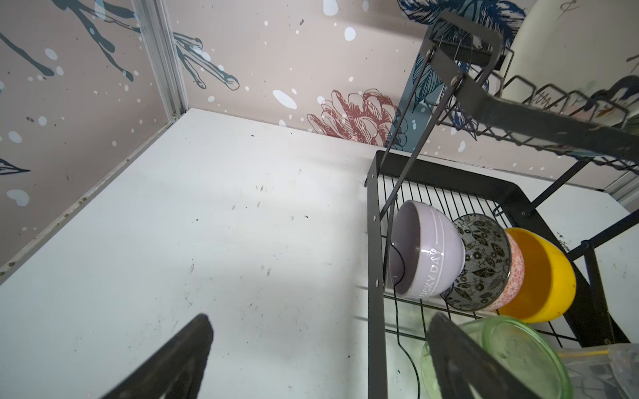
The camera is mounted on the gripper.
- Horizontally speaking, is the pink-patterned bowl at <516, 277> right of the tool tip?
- Yes
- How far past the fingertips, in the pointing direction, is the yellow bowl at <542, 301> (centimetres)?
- 10.4 centimeters
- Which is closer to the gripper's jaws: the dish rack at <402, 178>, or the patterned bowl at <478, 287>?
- The dish rack
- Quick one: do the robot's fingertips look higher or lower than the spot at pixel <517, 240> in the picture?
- Lower
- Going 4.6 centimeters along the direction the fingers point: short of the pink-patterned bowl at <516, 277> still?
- Yes
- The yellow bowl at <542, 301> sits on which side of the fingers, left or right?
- Right
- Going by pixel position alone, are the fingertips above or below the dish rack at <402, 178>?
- Below
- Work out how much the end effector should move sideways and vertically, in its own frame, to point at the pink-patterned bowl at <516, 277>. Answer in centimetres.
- 20.9 centimeters to the right and 9.0 centimeters down
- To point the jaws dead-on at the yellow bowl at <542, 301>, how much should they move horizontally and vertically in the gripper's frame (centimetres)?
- 24.5 centimeters to the right and 11.7 centimeters down
